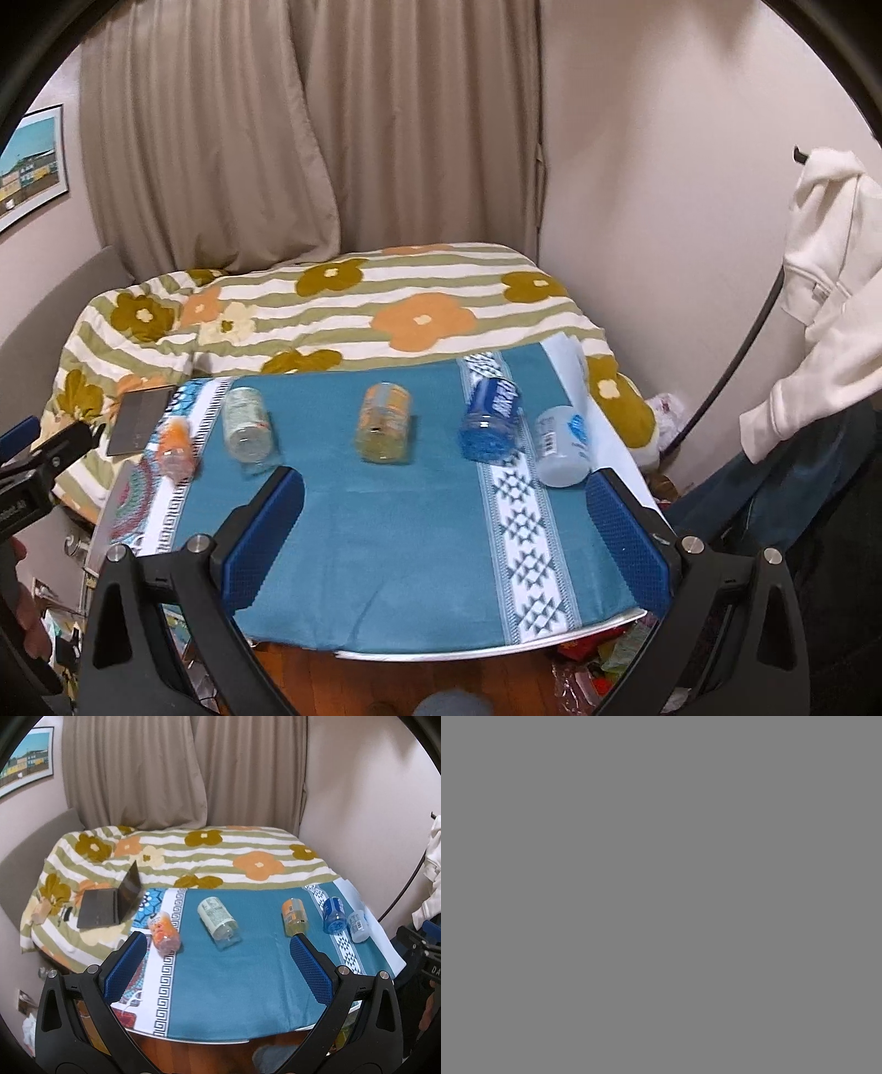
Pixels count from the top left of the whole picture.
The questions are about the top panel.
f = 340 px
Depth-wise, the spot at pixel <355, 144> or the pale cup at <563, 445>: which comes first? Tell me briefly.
The pale cup at <563, 445>, by the look of it.
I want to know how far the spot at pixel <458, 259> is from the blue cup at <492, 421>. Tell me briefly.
Just about 1004 mm.
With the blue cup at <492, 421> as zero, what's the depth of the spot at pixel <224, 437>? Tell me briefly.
Just about 58 mm.
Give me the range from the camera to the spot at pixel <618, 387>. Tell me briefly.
Approximately 618 mm.
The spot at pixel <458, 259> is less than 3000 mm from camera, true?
Yes.
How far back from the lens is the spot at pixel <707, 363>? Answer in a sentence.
It's roughly 622 mm from the lens.
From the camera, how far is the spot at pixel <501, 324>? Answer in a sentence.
I'd say 924 mm.
